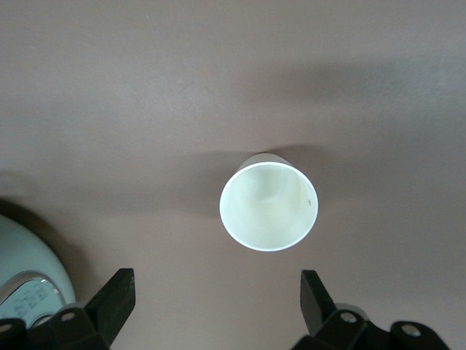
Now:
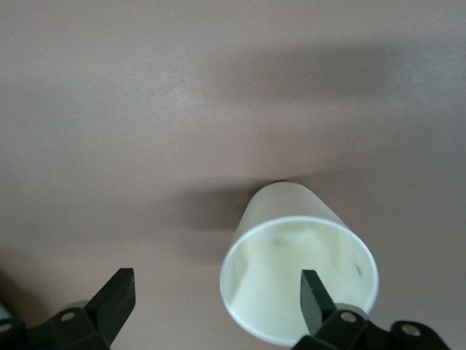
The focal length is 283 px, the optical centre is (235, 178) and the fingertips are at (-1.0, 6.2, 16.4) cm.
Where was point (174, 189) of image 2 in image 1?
[184, 161]
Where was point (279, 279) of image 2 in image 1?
[261, 219]
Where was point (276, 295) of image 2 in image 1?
[258, 227]
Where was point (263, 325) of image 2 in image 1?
[248, 241]
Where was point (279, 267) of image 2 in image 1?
[261, 212]
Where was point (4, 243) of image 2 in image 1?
[56, 205]
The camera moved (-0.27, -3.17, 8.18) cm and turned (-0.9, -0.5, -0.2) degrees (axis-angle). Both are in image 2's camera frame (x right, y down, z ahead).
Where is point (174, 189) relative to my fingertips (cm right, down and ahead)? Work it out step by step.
Same point in image 1: (184, 161)
Lens distortion: small
With the camera's turn undone = (184, 161) rotated by (0.9, 0.5, 0.2) degrees = (187, 156)
Disparity in y = 156 - 189 = -33 px
Pixels from centre = 156 - 178 = -22 px
Depth = (focal length * move down - pixels from centre * move ahead) / disparity = (283 * (-3.17) - (-22) * 8.18) / (-33) = (-897.11 - (-179.96)) / (-33) = -717.15 / (-33) = 21.7 cm
Right of the camera = (x - centre x) * depth / focal length = (174 - 235) * 21.7 / 283 = -4.7 cm
Down from the camera = (y - centre y) * depth / focal length = (189 - 178) * 21.7 / 283 = 0.8 cm
Offset = (right, down, depth) - fingertips = (-4.7, 0.8, 21.7) - (-1.0, 6.2, 16.4) = (-3.7, -5.4, 5.3) cm
Is that point where the fingertips would close? no
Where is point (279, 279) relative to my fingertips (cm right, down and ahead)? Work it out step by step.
Same point in image 1: (261, 219)
Lens distortion: small
With the camera's turn undone = (261, 219) rotated by (0.9, 0.5, 0.2) degrees = (263, 215)
Disparity in y = 215 - 279 = -64 px
Pixels from centre = 215 - 178 = 37 px
Depth = (focal length * move down - pixels from centre * move ahead) / disparity = (283 * (-3.17) - 37 * 8.18) / (-64) = (-897.11 - 302.66) / (-64) = -1199.77 / (-64) = 18.7 cm
Right of the camera = (x - centre x) * depth / focal length = (279 - 235) * 18.7 / 283 = 2.9 cm
Down from the camera = (y - centre y) * depth / focal length = (279 - 178) * 18.7 / 283 = 6.7 cm
Offset = (right, down, depth) - fingertips = (2.9, 6.7, 18.7) - (-1.0, 6.2, 16.4) = (3.9, 0.5, 2.3) cm
Is that point where the fingertips would close? no
